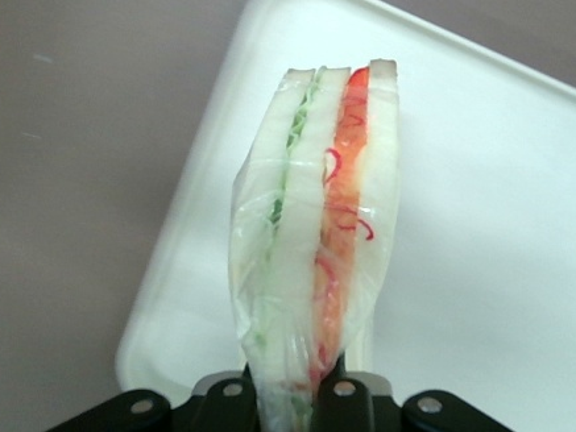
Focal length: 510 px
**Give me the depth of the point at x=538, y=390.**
The point at x=538, y=390 lies at roughly 30.7 centimetres from the camera.

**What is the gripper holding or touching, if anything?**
It is holding a sandwich in clear plastic wrap.

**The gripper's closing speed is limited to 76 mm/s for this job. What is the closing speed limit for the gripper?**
The closing speed limit is 76 mm/s.

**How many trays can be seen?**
One tray.

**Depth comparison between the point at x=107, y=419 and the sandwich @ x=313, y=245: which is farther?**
Of the pair the point at x=107, y=419 and the sandwich @ x=313, y=245, the one farther out is the sandwich @ x=313, y=245.

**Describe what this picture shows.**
A black gripper is at the bottom of the view with a wrapped sandwich between its fingers, above a white tray on a grey surface.

